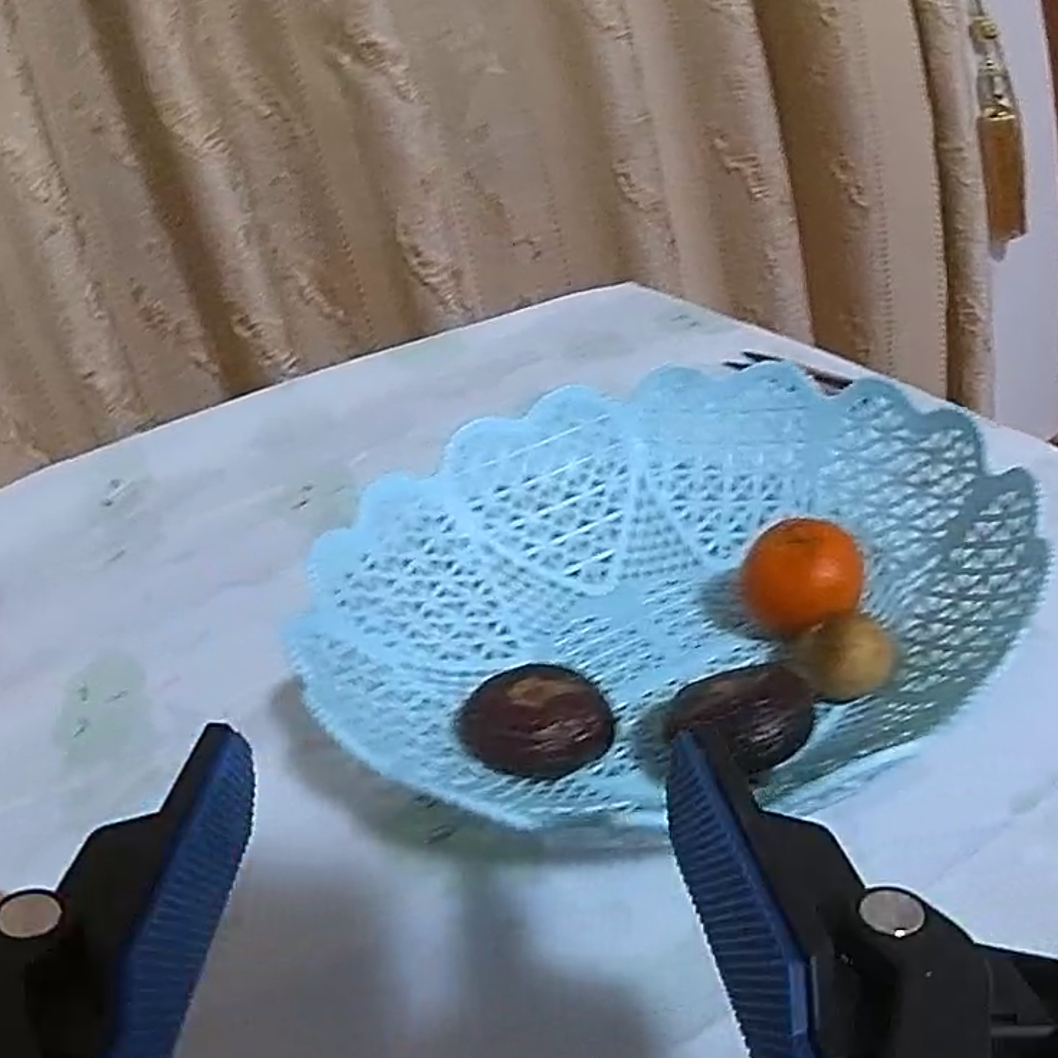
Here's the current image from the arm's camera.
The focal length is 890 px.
**Question:** Should a person facing the camera turn left to look at the small orange located at <801, 574>?
(1) no (2) yes
**Answer:** 2

**Question:** If the dark brown fruit located at <536, 723> should be pushed toward the small orange located at <801, 574>, do the fingers go on its right or left side in the camera image?
(1) left (2) right
**Answer:** 1

